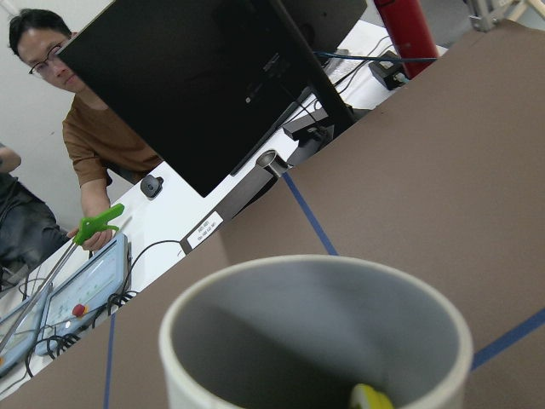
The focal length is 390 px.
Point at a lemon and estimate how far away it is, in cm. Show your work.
Location: (370, 397)
Edge pixels: (351, 396), (386, 396)
Span in pixels = 386 - 351 = 35 px
Actual span ≈ 1.1 cm
Distance from the camera = focal length · actual span / span in pixels = 390 · 1.1 / 35 = 12.3 cm
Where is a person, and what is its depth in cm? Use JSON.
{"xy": [94, 145], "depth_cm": 144.2}
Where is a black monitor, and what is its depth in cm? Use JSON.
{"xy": [212, 77], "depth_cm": 64.0}
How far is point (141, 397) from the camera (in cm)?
53.7
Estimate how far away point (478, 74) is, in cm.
54.1
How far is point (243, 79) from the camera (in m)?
0.673
